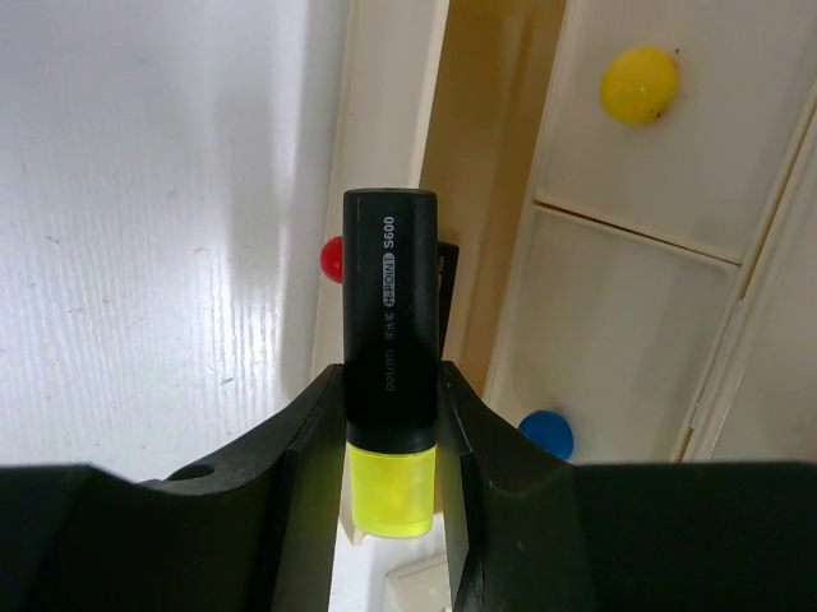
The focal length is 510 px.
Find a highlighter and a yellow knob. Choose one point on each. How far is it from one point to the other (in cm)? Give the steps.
Highlighter: pixel (389, 223), depth ≈ 12.5 cm
Yellow knob: pixel (640, 83), depth ≈ 12.9 cm
Offset across the image ≈ 7.4 cm
Depth offset = 12.9 − 12.5 = 0.4 cm
Straight-line distance = √(offset across the image² + depth offset²) = √(7.4² + 0.4²) = 7.4 cm
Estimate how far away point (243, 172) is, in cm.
20.7
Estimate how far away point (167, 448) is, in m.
0.24
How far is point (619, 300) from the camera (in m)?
0.14
